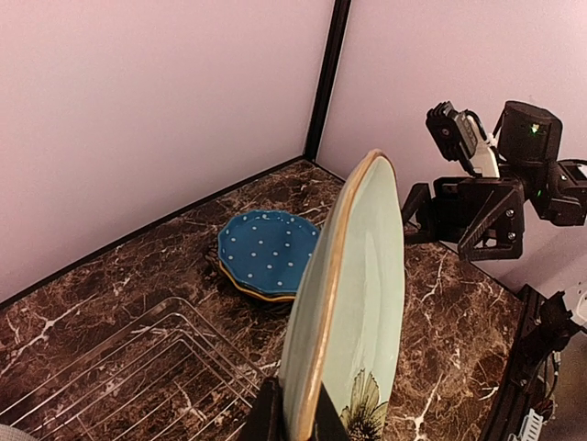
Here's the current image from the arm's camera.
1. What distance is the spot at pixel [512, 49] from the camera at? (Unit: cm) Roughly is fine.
46 centimetres.
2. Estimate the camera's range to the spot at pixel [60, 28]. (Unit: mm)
298 millimetres.
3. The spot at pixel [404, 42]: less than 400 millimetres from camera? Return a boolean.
False
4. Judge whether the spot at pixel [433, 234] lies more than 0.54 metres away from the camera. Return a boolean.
False
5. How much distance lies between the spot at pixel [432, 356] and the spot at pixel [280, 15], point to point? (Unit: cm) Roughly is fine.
73 centimetres.
